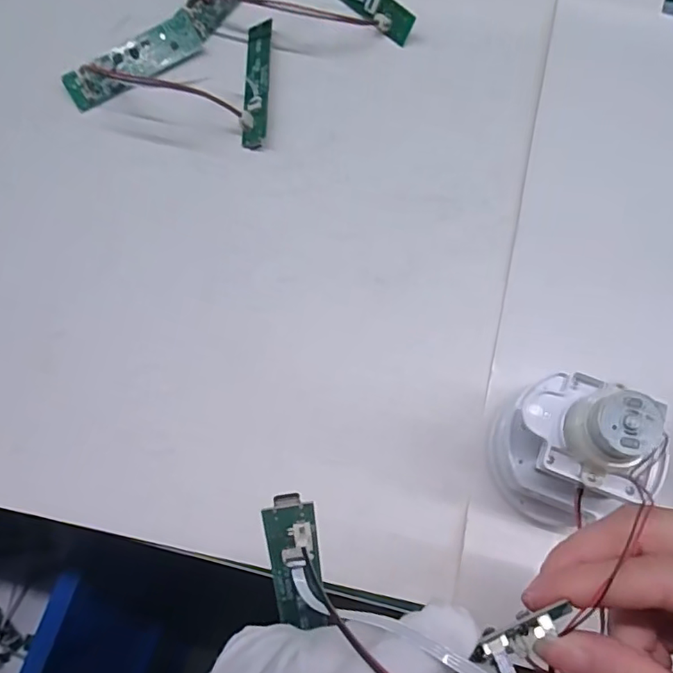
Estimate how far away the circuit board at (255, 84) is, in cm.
32.6
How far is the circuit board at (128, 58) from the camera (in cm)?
32.4
